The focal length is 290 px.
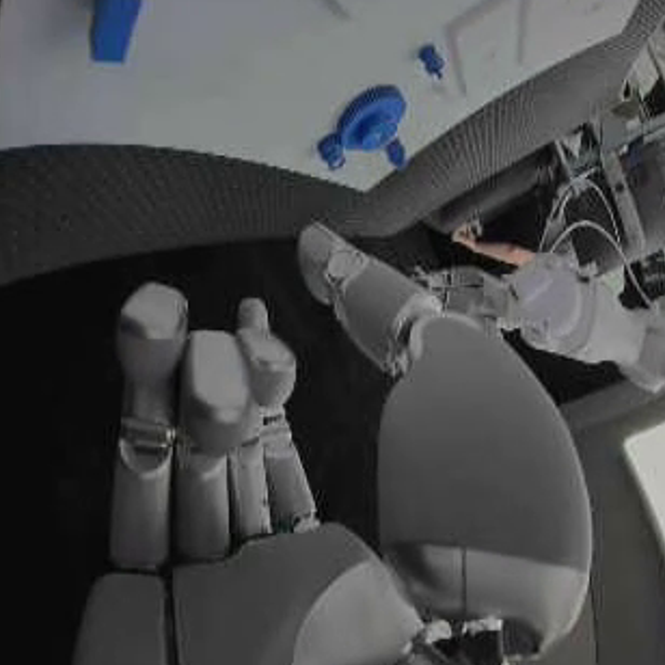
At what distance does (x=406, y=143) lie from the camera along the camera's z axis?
1.025ft

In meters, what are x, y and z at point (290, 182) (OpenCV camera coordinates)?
(-0.041, -0.120, 0.275)

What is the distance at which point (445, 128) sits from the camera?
31.2 cm

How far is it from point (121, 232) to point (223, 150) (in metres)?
0.09

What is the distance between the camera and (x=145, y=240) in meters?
0.21

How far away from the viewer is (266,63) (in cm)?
13.1

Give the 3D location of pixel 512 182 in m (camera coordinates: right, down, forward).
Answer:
(1.028, -0.698, 1.418)

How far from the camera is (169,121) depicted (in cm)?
13.0

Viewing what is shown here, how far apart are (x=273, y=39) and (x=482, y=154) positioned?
0.49 metres

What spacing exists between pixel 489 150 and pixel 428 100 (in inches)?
12.30

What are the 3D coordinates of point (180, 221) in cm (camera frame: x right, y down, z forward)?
(-13.0, -7.9, 22.5)

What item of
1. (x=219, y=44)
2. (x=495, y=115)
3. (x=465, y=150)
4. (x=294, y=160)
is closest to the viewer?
(x=219, y=44)

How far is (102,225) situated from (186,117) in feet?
0.30

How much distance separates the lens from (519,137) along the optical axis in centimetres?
45.2

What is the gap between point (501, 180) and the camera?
1.44 meters

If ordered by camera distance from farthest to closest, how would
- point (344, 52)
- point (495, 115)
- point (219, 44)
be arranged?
point (495, 115), point (344, 52), point (219, 44)

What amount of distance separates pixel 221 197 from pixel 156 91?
0.12 meters

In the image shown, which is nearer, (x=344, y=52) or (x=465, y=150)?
(x=344, y=52)

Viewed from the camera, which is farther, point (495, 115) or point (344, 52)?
point (495, 115)

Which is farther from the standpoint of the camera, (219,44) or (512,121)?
(512,121)

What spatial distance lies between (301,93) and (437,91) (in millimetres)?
144

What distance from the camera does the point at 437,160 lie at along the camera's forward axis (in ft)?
1.36

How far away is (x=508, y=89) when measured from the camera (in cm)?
26.2
